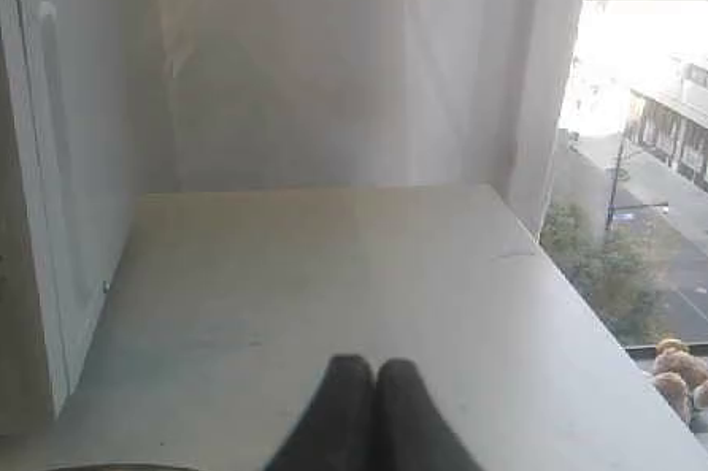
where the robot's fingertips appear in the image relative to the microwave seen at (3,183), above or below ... below
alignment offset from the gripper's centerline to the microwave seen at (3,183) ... left by 15.9 centimeters, down by 3.8 centimeters
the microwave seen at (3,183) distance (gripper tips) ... 28.2 centimeters
